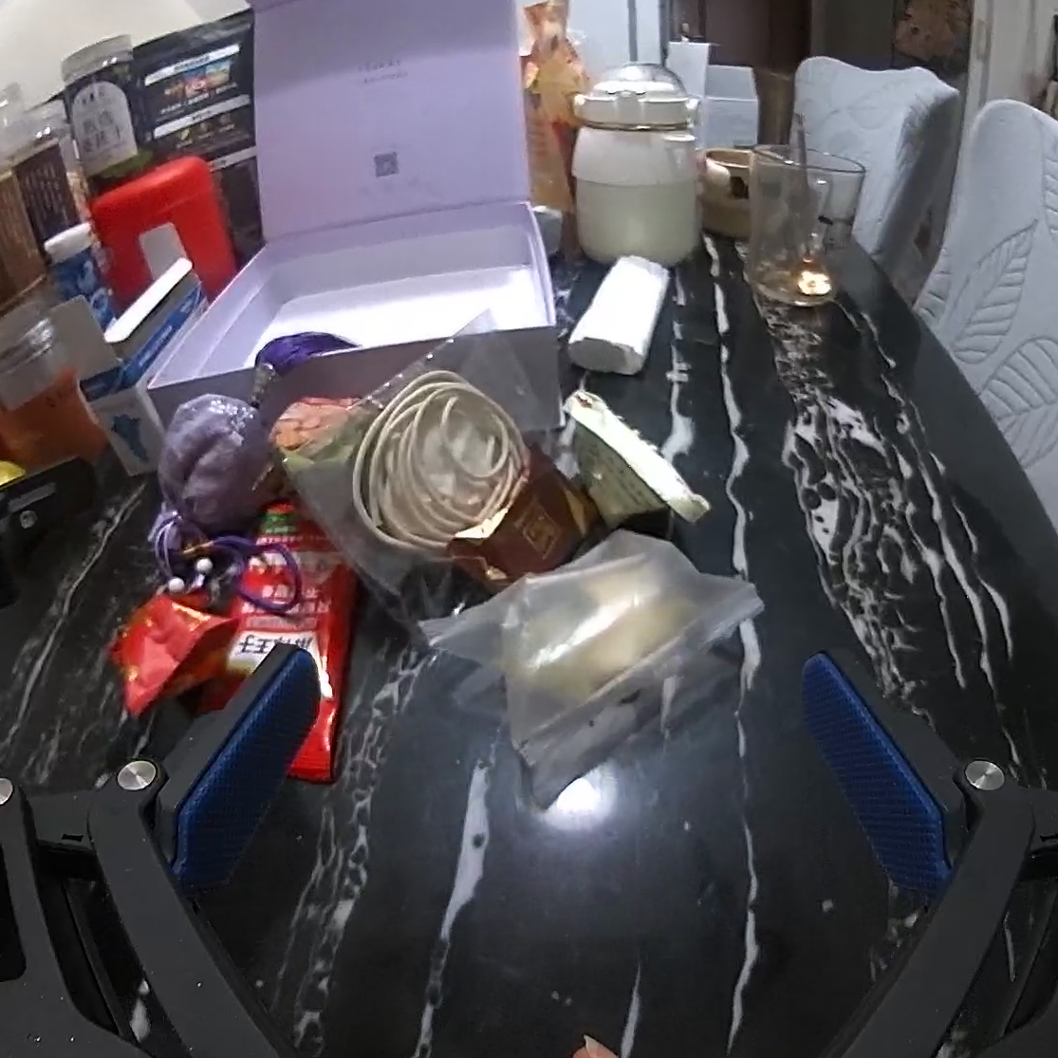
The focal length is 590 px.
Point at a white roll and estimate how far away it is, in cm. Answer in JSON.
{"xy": [618, 310], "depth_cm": 34.8}
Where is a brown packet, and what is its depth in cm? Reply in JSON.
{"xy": [535, 535], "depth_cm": 22.0}
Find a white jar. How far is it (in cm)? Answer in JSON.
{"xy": [637, 183], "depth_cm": 38.1}
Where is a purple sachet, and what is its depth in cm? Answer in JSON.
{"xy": [213, 460], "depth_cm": 22.7}
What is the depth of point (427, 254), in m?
0.438
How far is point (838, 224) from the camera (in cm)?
34.4
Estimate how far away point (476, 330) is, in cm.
25.5
